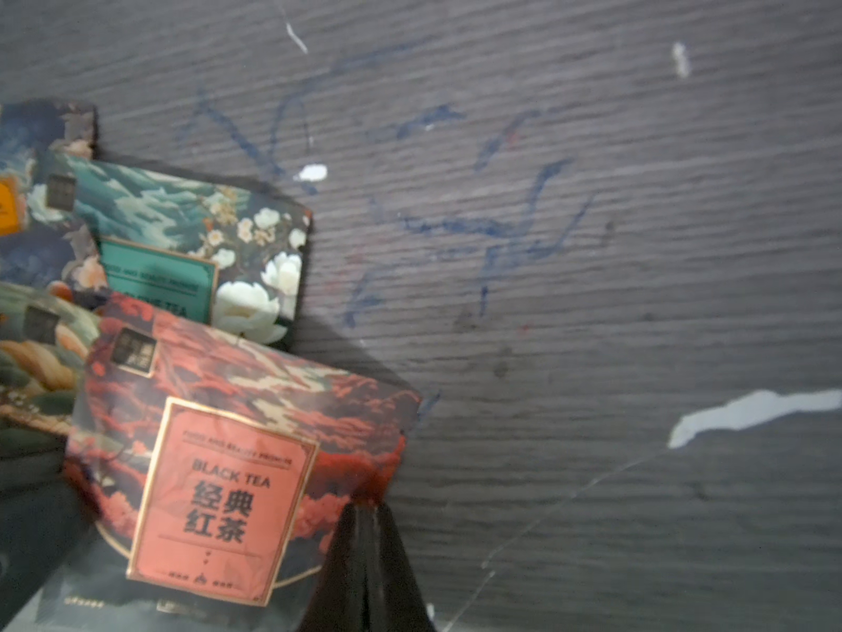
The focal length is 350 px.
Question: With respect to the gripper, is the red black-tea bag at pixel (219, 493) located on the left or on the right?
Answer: I'd say left.

